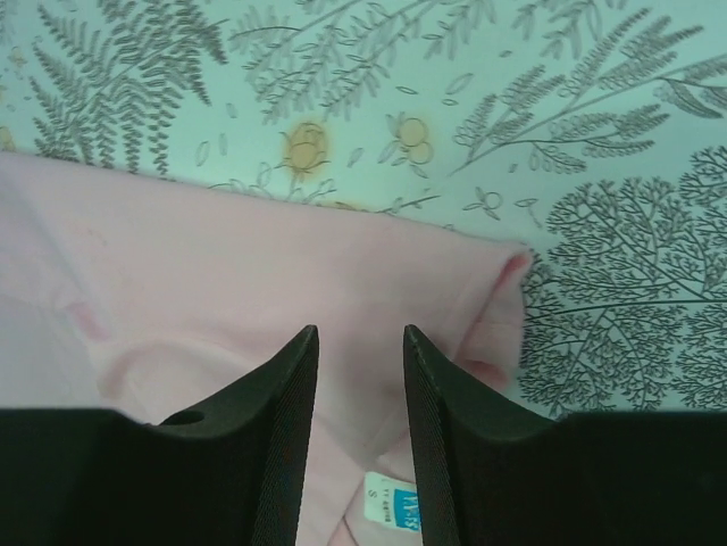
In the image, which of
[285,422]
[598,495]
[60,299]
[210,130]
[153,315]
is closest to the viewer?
[598,495]

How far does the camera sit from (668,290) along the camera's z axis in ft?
0.445

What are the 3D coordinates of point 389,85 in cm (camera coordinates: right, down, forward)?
(0.9, -6.7, 15.5)

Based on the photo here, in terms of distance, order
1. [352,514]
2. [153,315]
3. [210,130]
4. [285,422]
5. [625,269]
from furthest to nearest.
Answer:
1. [153,315]
2. [352,514]
3. [210,130]
4. [625,269]
5. [285,422]

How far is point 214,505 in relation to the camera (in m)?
0.056

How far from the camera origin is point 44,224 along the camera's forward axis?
0.266 metres

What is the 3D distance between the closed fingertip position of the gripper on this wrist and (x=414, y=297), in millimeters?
34

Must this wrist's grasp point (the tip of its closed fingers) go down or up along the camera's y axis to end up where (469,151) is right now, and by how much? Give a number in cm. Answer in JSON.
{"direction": "up", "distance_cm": 6.1}

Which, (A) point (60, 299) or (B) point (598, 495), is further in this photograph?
(A) point (60, 299)

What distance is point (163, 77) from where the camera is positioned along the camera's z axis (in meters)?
0.197

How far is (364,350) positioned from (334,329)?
0.016m

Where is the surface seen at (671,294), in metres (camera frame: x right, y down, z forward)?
(0.095, 0.005, 0.136)

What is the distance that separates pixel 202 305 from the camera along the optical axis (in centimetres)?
22.7

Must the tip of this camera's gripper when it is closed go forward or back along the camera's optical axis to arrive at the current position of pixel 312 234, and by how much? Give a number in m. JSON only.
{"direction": "forward", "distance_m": 0.037}

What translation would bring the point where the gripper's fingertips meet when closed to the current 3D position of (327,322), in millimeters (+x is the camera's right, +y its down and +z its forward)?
(-14, 0, 47)

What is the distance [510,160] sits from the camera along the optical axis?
14.5 cm

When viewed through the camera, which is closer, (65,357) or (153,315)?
(153,315)

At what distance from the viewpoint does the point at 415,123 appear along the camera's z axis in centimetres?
15.5

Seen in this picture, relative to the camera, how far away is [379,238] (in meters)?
0.173

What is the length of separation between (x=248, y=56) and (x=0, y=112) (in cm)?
18.3

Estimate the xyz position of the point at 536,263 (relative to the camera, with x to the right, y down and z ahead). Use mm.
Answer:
(58, -5, 151)

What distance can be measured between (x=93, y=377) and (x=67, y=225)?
10.2 cm

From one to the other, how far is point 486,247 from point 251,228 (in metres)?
0.103

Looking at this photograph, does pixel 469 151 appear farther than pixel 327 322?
No

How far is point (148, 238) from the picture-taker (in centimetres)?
23.1

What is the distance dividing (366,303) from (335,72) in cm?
8.9

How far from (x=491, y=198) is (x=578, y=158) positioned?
29 millimetres
